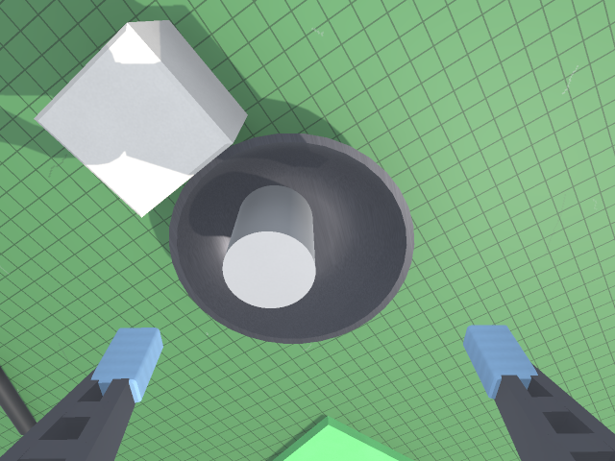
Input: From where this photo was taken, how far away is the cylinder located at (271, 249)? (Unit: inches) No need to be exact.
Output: That's 5 in.
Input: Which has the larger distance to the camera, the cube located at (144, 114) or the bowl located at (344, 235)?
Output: It would be the bowl.
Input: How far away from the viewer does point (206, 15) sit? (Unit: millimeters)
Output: The depth is 137 mm.
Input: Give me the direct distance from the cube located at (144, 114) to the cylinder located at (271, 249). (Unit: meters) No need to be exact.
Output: That's roughly 0.06 m.
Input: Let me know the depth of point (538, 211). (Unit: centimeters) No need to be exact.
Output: Estimated at 18 cm.
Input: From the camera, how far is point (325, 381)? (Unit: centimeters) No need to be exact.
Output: The camera is 22 cm from point (325, 381).
